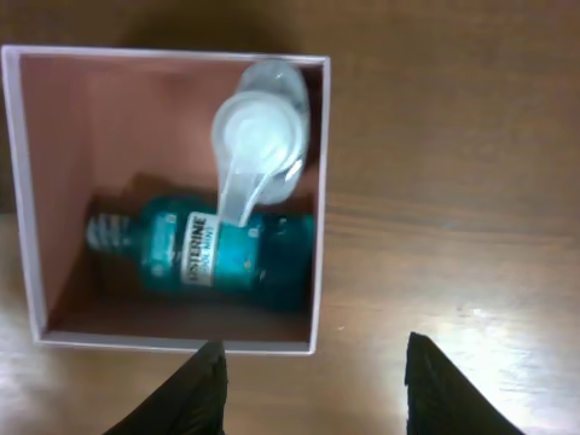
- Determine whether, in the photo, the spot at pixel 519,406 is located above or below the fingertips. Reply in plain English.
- The spot at pixel 519,406 appears below the fingertips in the photo.
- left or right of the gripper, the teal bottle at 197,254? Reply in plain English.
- Relative to the end effector, the teal bottle at 197,254 falls on the left.
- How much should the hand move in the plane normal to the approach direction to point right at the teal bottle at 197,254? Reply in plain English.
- The sideways and vertical offset from the gripper's axis to the teal bottle at 197,254 is 8.4 cm to the left and 8.4 cm down.
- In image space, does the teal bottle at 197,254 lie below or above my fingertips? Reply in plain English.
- In the frame, the teal bottle at 197,254 is above the fingertips.
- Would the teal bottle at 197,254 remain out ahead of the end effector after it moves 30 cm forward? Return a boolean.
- false
